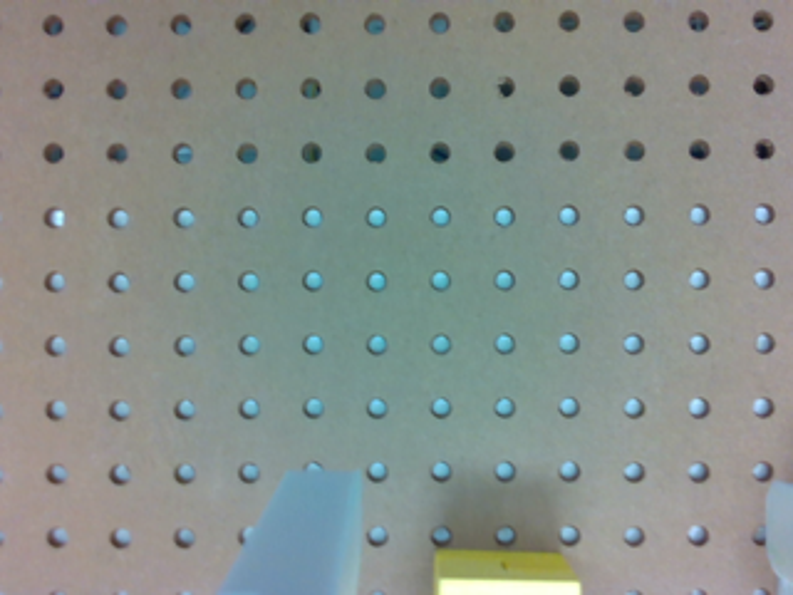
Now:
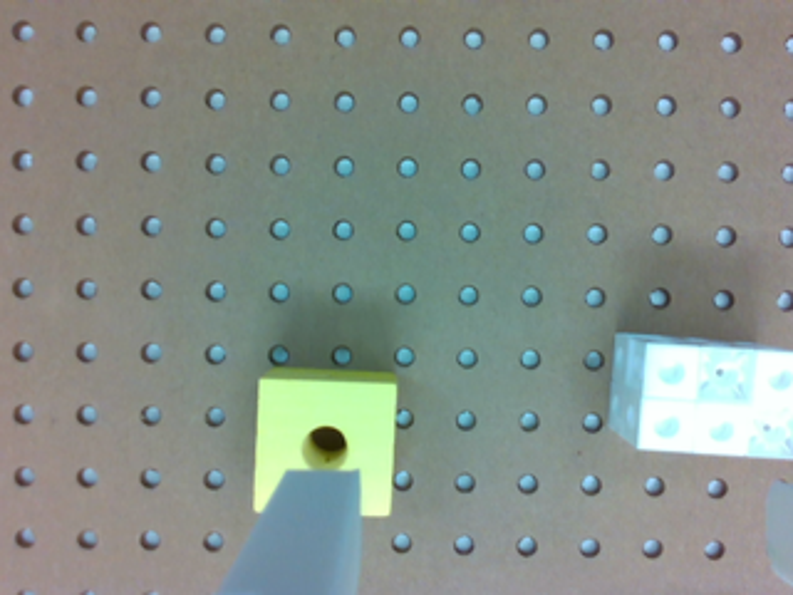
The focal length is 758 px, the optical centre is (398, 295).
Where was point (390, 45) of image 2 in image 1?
[549, 224]
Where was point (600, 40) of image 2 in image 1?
[760, 213]
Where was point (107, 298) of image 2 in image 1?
[270, 482]
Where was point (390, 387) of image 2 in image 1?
[573, 585]
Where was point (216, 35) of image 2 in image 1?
[375, 217]
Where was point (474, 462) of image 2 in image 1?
out of view
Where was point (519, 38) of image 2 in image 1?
[679, 214]
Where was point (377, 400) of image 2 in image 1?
out of view
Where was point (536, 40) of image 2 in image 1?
[695, 215]
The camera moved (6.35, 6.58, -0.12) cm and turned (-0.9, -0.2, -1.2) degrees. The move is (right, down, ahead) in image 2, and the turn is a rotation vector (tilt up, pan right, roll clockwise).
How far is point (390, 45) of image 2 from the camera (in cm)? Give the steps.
In image 1: (549, 224)
Lens distortion: small
Corrected for the turn = (549, 224) rotated by (0.9, 0.2, 1.2) degrees = (554, 215)
Shift in y = 215 - 45 = 170 px
Pixels from centre = 215 - 295 = -80 px
Depth = (focal length * move down - pixels from centre * move ahead) / shift = (758 * 6.58 - (-80) * (-0.12)) / 170 = (4987.64 - 9.6) / 170 = 4978.04 / 170 = 29.3 cm
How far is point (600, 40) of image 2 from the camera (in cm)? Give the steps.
In image 1: (760, 213)
Lens distortion: small
Corrected for the turn = (760, 213) rotated by (0.9, 0.2, 1.2) degrees = (766, 208)
Shift in y = 208 - 40 = 168 px
Pixels from centre = 208 - 295 = -87 px
Depth = (focal length * move down - pixels from centre * move ahead) / shift = (758 * 6.58 - (-87) * (-0.12)) / 168 = (4987.64 - 10.44) / 168 = 4977.2 / 168 = 29.6 cm
